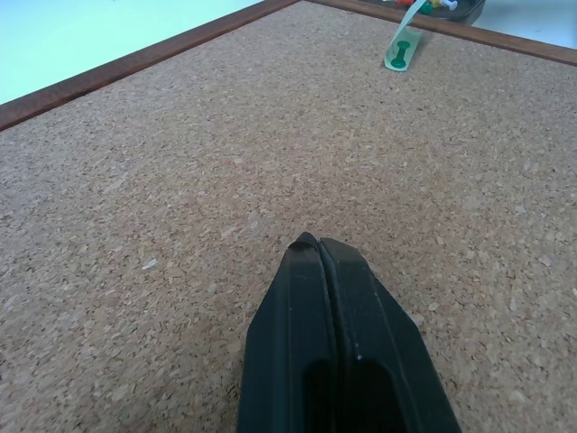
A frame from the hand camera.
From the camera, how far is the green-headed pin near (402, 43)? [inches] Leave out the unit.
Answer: 7.9
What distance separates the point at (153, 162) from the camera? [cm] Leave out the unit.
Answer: 14.2
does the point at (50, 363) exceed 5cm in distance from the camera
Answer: Yes.
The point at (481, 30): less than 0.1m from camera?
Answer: No.
